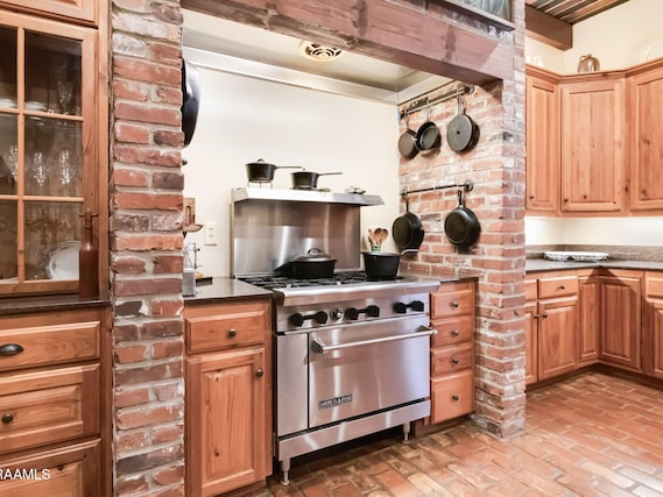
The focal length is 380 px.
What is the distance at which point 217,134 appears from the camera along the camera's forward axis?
234cm

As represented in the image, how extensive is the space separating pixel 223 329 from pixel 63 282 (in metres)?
0.64

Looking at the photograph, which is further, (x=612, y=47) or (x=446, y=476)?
(x=612, y=47)

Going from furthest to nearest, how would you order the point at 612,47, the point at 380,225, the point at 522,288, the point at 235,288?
the point at 612,47
the point at 380,225
the point at 522,288
the point at 235,288

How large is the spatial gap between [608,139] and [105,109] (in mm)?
3819

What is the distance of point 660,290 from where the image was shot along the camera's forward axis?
2899 mm

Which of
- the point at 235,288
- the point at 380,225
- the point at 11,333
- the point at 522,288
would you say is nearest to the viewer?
the point at 11,333

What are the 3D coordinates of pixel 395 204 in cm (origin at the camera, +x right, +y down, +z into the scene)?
(50, -35, 302)

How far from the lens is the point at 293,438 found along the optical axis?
70.3 inches

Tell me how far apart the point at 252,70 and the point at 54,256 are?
1.59 metres

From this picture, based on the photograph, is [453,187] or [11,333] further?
[453,187]

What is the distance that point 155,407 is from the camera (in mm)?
1324

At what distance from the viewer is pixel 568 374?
10.4 ft

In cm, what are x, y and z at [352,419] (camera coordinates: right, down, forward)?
(11, 88, 197)

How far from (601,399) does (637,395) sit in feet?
1.07

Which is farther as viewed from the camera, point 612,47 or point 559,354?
point 612,47

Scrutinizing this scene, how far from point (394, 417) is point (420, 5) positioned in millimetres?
2116

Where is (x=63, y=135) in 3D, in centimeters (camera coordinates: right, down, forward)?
(-114, -48, 159)

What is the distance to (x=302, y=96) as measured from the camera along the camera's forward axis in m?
2.65

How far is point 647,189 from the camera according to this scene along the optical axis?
325 cm

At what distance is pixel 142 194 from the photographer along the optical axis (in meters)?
1.30

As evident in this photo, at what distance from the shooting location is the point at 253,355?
168 cm

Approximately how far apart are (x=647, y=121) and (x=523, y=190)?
186 centimetres
